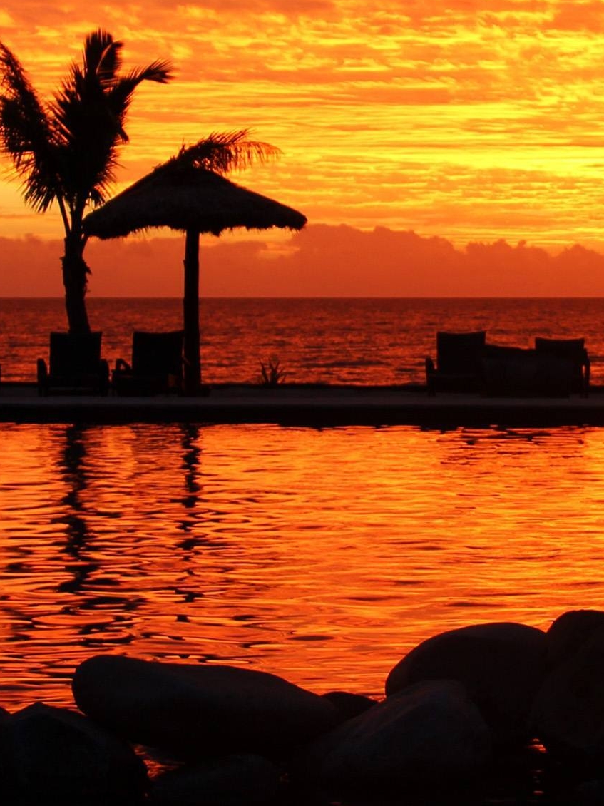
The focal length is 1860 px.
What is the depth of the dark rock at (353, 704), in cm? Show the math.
Opposite edges: (328, 702), (378, 702)
Real size: about 21.5 cm
Size in pixels = 378 - 328 = 50 px
Distance = focal length * real size / size in pixels = 1860 * 21.5 / 50 = 799.8 cm
